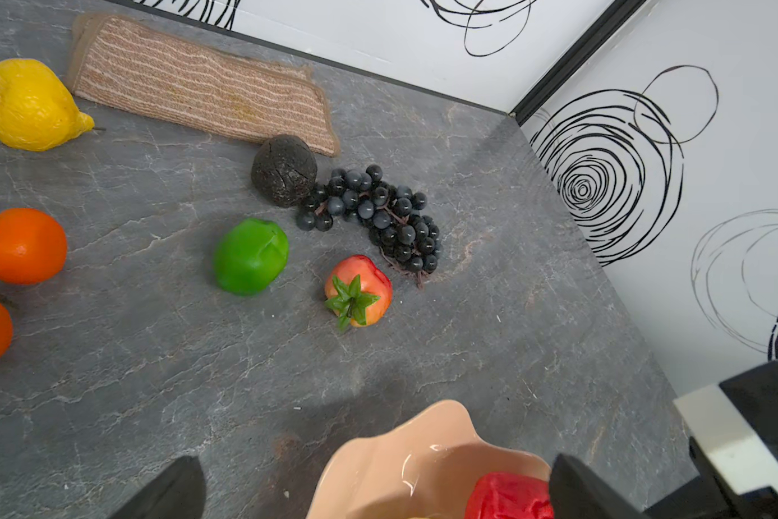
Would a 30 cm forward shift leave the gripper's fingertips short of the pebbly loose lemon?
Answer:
no
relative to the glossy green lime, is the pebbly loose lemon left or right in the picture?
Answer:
left
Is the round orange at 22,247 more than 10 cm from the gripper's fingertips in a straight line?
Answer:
yes
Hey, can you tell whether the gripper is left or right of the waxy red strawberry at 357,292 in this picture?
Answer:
right
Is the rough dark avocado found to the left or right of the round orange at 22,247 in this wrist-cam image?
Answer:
right
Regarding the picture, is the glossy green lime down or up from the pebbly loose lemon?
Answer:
down
